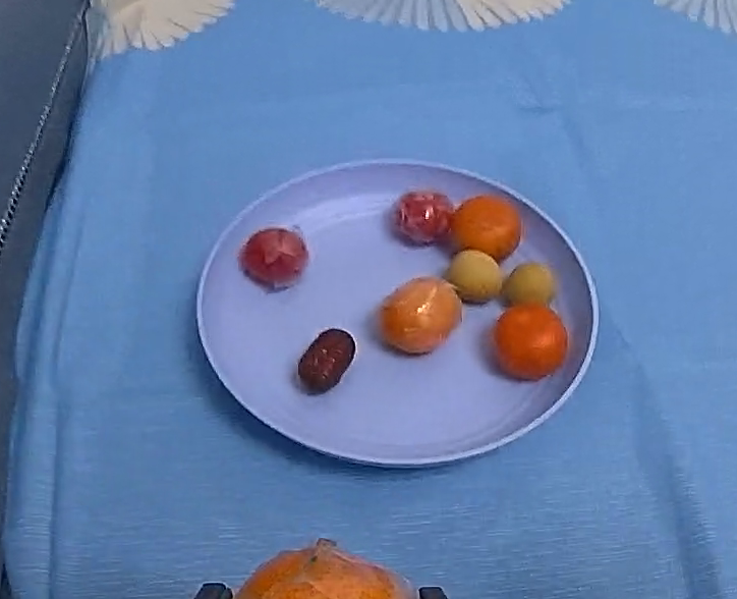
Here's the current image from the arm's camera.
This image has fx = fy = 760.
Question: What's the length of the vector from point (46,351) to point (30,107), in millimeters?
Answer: Straight line: 179 mm.

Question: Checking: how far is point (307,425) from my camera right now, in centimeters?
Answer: Depth: 34.6 cm.

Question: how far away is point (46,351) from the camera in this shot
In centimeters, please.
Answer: I'd say 36.8 cm.

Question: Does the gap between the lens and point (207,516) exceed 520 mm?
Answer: no

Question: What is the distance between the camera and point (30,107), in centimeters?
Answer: The camera is 44.5 cm from point (30,107).

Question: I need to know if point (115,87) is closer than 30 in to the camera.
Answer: yes

